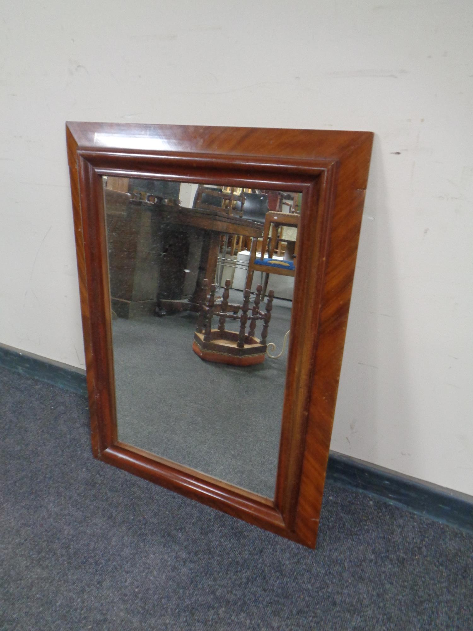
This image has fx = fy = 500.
The framed wall mirror is approximately 60 centimeters in width.
The real-world width of the mirror glass is close to 41 centimeters.
The depth of the framed wall mirror is 117 centimeters.
